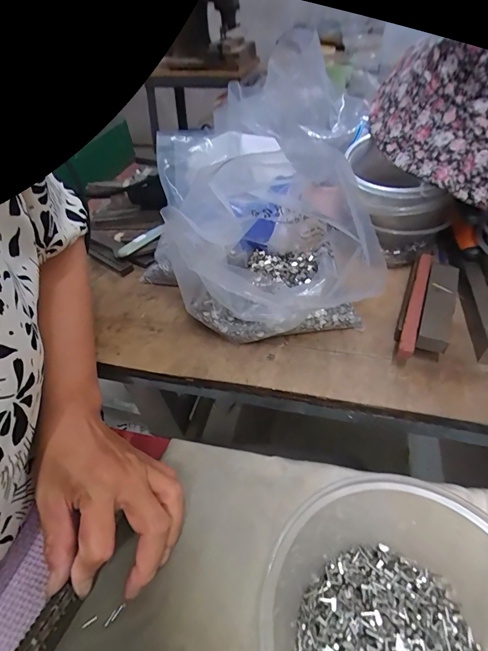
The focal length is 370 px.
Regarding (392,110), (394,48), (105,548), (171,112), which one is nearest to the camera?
(105,548)

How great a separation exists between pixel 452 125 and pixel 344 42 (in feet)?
3.31

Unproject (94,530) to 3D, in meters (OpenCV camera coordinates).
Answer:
(-0.090, 0.123, 0.220)

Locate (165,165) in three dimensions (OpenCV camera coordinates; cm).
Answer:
(-8.9, -18.2, 41.4)

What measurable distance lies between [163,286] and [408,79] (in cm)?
32.9

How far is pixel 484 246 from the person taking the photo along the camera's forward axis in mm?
358

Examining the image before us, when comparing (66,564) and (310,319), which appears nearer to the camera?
(66,564)

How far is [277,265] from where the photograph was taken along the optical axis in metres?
0.39

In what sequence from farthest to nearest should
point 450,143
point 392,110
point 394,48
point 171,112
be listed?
point 171,112 → point 394,48 → point 392,110 → point 450,143

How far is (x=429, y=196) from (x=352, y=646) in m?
0.34

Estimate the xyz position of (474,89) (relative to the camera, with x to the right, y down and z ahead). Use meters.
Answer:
(0.187, -0.191, 0.297)

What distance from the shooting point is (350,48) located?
1022mm

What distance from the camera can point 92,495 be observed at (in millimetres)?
227

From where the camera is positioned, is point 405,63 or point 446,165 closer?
point 446,165

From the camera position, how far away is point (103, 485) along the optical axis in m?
0.23

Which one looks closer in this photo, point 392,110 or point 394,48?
point 392,110

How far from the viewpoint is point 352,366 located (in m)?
0.33

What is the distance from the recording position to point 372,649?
0.665 feet

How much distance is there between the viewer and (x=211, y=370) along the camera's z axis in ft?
1.08

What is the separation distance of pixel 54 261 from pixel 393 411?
0.32 m

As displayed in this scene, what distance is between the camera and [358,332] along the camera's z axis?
1.164 feet

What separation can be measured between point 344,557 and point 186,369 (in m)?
0.19

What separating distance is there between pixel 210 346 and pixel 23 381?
0.549 feet
